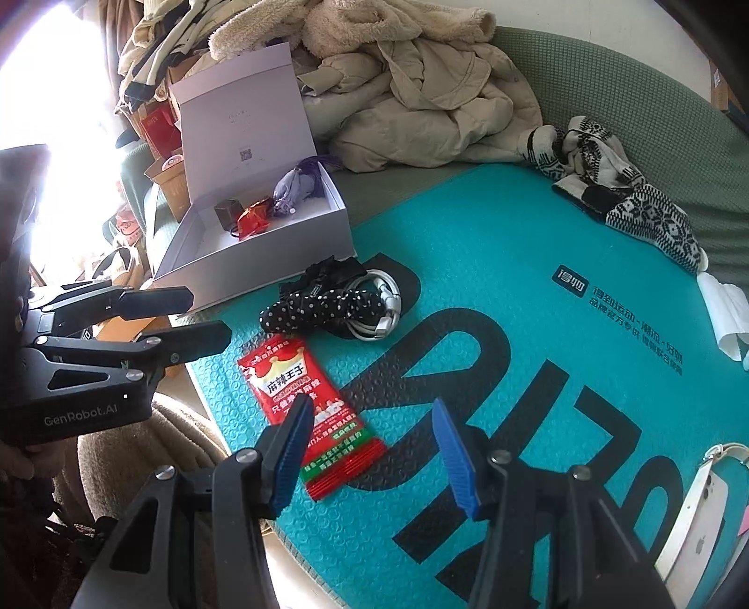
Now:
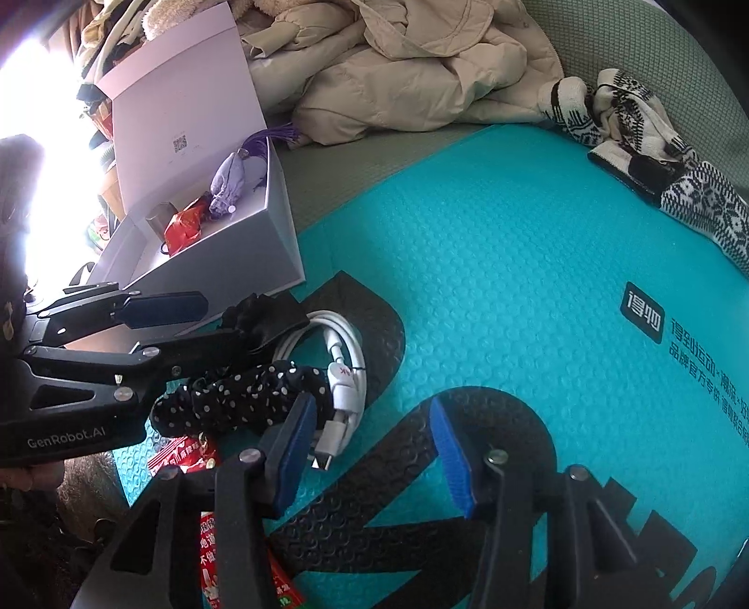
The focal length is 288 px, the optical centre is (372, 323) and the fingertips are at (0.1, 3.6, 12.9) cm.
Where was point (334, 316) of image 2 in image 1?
[382, 272]
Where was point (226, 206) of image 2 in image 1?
[288, 208]
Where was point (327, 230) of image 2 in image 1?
[367, 230]
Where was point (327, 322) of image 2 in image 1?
[379, 274]
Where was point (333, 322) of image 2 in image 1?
[383, 274]
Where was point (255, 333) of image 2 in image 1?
[332, 277]
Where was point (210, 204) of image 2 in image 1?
[275, 205]
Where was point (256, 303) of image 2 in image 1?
[333, 261]
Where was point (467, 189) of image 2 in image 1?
[461, 209]
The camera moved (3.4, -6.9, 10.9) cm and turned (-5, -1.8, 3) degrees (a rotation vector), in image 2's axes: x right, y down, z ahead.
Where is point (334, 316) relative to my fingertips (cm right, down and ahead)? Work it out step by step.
Match in image 1: (382, 272)
Lens distortion: small
Without the rotation = (382, 272) rotated by (5, 1.8, -3) degrees = (388, 245)
Parallax in y = 245 - 316 = -71 px
Pixels from centre = 245 - 323 = -78 px
Depth = (focal length · move down - pixels from centre · move ahead) / parallax = (288 · (-6.9) - (-78) · 10.9) / (-71) = (-1987.2 - (-850.2)) / (-71) = -1137 / (-71) = 16.0 cm
Right of the camera = (x - centre x) · depth / focal length = (334 - 372) · 16.0 / 288 = -2.1 cm
Down from the camera = (y - centre y) · depth / focal length = (316 - 323) · 16.0 / 288 = -0.4 cm
From the fingertips = (right, down, depth) - fingertips = (-2.1, -0.4, 16.0) - (0.1, 3.6, 12.9) = (-2.2, -4.0, 3.1) cm
Would the fingertips close on that exact spot? no
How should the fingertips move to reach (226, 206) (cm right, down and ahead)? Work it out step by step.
Match in image 1: (288, 208)
Lens distortion: too large to triangulate
Depth ≈ 25.6 cm
Right of the camera ≈ -15.3 cm
Down from the camera ≈ -12.3 cm
From the fingertips = (right, down, depth) - fingertips = (-15.3, -12.3, 25.6) - (0.1, 3.6, 12.9) = (-15.4, -15.9, 12.7) cm
Would the fingertips close on that exact spot? no
